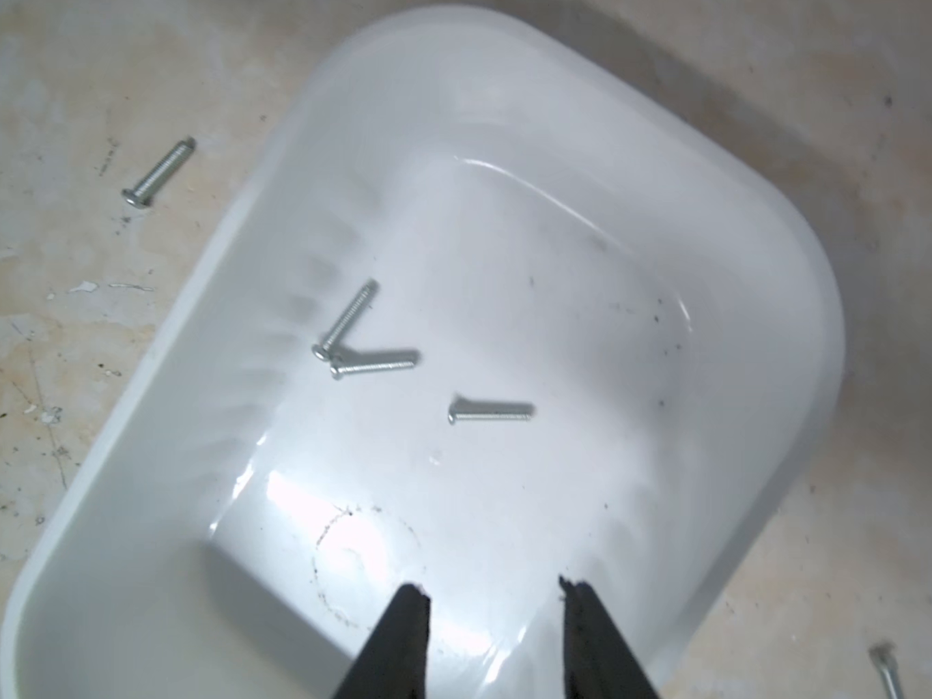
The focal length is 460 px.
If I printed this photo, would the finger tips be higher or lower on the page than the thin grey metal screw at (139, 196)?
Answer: lower
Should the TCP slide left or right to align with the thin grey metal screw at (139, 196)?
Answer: left
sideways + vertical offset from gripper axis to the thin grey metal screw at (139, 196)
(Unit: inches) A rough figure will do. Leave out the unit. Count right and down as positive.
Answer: [-6, -2]
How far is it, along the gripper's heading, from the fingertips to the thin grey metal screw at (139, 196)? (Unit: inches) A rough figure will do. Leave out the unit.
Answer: 6
